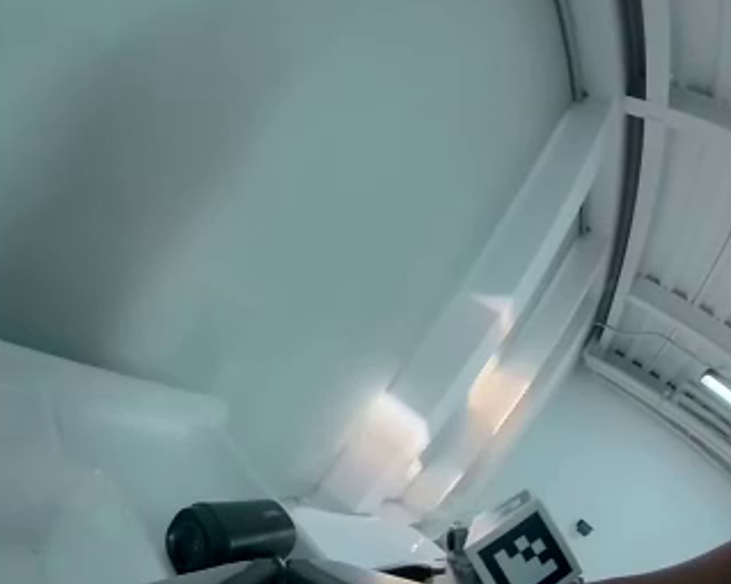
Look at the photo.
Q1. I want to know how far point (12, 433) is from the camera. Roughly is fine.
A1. about 19 centimeters

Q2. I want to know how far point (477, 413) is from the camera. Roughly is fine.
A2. about 199 centimeters

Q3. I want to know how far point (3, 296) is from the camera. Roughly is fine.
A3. about 31 centimeters

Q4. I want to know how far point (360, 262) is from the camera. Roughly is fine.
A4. about 85 centimeters

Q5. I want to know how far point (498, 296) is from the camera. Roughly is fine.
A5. about 124 centimeters

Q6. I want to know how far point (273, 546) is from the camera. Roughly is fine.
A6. about 25 centimeters

